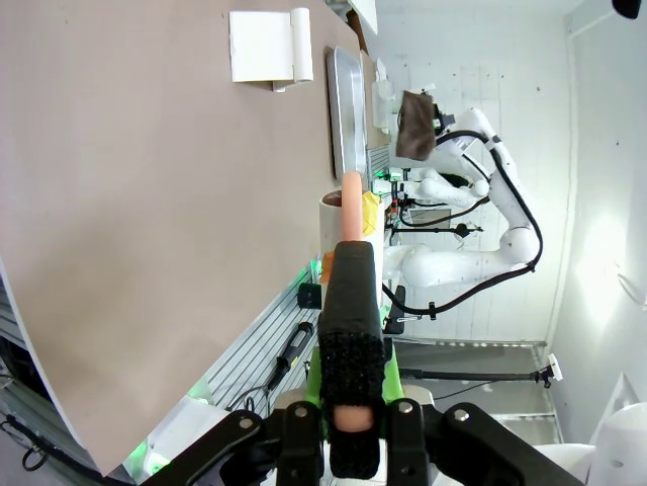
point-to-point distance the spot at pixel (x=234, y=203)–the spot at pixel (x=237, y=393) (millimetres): 449
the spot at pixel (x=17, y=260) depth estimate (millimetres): 188
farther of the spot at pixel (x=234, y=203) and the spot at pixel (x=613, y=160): spot at pixel (x=613, y=160)
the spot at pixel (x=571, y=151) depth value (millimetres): 3175
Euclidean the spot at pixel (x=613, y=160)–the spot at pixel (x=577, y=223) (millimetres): 970
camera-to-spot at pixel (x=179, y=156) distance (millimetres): 355
